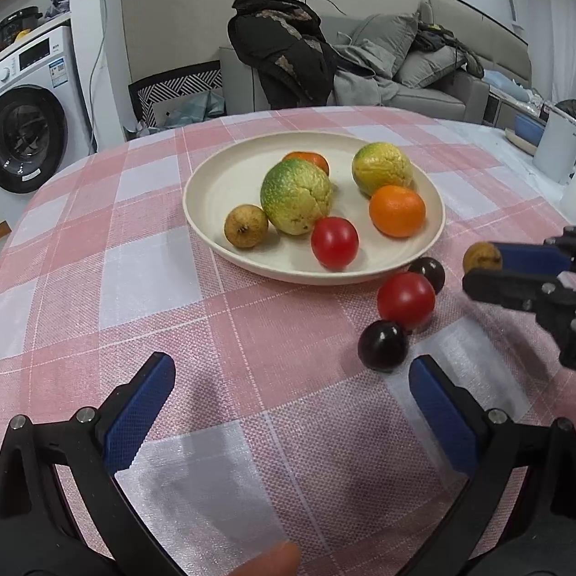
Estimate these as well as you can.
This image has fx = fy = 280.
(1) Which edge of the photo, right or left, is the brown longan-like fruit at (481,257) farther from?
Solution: Left
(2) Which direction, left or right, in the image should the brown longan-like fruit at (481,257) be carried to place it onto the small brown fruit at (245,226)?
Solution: Left
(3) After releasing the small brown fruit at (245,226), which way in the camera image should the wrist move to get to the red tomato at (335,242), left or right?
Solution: Right
